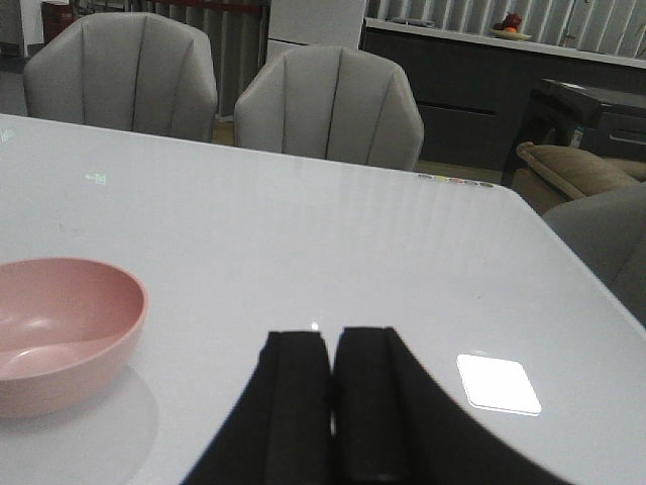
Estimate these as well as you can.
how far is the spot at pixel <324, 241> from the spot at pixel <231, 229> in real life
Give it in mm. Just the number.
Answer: 112
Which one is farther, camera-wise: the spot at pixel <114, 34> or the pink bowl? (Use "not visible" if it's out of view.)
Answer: spot at pixel <114, 34>
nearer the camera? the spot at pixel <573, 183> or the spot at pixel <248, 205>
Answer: spot at pixel <248, 205>
